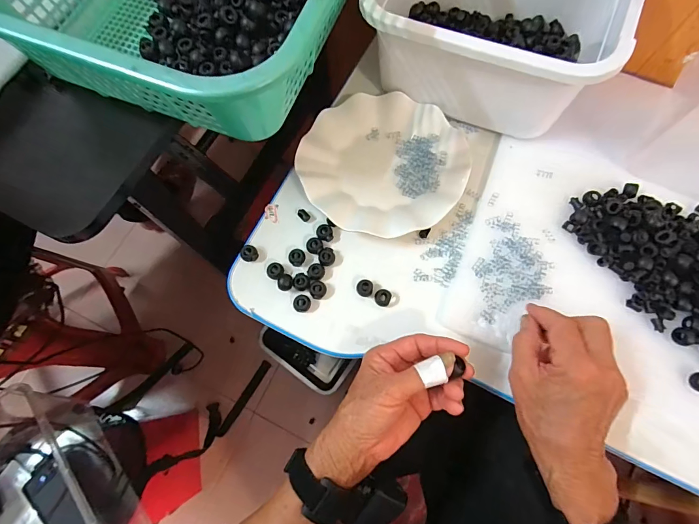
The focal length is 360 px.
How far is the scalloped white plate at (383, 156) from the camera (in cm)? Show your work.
Edge pixels: (294, 163), (471, 163)
Real size ≈ 20.3 cm
Apparent size = 471 − 294 = 177 px
Depth = focal length × real size / apparent size = 360 × 20.3 / 177 = 41.3 cm
